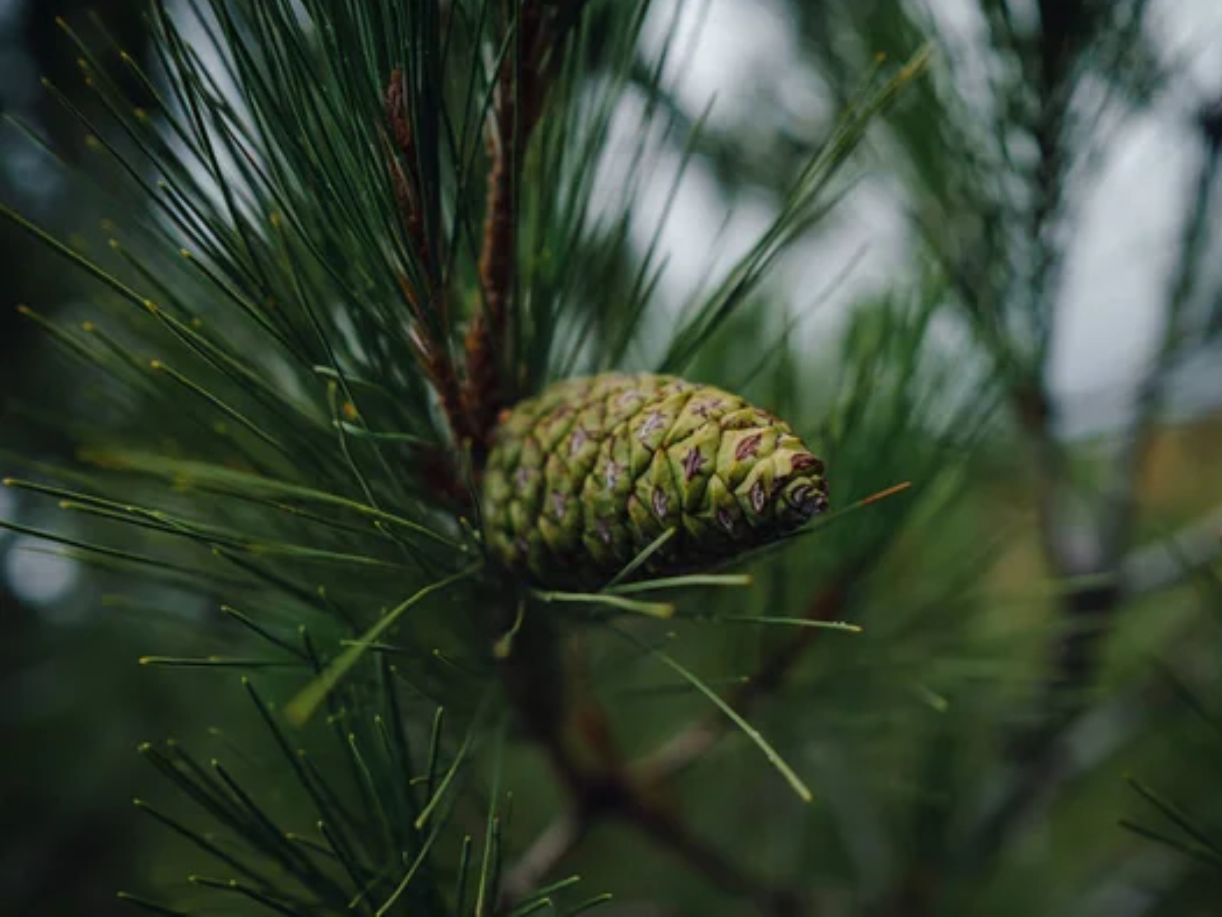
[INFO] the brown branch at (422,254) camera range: 34.9 centimetres
